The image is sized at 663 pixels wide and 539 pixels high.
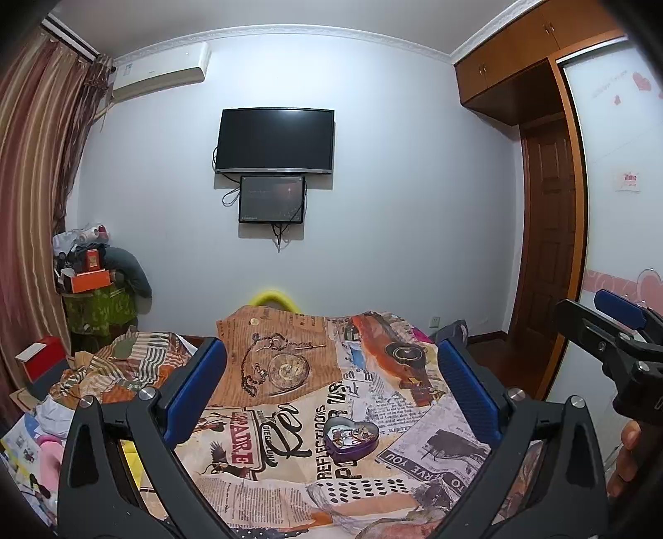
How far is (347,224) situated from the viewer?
161.7 centimetres

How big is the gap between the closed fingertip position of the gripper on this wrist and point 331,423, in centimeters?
38.7

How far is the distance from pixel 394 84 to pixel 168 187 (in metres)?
1.75

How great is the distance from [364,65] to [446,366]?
6.673 ft

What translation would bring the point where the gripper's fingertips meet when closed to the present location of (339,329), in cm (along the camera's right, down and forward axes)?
(3.2, 21.7, 88.0)

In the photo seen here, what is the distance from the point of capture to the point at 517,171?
69.17 inches

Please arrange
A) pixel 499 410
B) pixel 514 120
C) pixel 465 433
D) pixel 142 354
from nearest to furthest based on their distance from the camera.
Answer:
pixel 499 410, pixel 465 433, pixel 142 354, pixel 514 120

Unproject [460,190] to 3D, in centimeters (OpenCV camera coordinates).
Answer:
(97.6, -58.5, 170.1)

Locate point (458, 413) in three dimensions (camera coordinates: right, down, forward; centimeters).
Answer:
(27.3, 31.5, 43.5)

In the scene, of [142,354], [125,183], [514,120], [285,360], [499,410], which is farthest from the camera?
[514,120]

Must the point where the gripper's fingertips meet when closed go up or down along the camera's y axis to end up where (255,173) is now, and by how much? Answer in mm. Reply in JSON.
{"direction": "up", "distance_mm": 601}

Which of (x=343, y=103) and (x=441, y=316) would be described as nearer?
(x=343, y=103)

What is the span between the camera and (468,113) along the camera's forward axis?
1.61m

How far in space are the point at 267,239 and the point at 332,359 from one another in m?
1.01

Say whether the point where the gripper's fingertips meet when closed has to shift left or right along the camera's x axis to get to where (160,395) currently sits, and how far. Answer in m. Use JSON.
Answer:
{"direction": "left", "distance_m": 0.061}

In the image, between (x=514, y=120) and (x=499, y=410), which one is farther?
(x=514, y=120)

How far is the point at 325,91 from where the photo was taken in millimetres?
1438

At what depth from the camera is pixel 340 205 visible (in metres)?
1.59

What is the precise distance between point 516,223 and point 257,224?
2.16 metres

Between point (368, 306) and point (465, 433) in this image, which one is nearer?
point (465, 433)

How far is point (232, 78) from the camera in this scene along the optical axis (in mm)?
1316

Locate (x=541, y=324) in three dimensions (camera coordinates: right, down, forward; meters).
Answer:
(1.702, 0.466, 1.509)

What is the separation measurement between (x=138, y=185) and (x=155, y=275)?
64.6cm

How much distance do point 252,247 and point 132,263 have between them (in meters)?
0.83

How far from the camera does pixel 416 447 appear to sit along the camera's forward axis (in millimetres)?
355

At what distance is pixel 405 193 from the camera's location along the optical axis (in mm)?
1642

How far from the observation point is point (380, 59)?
1435 millimetres
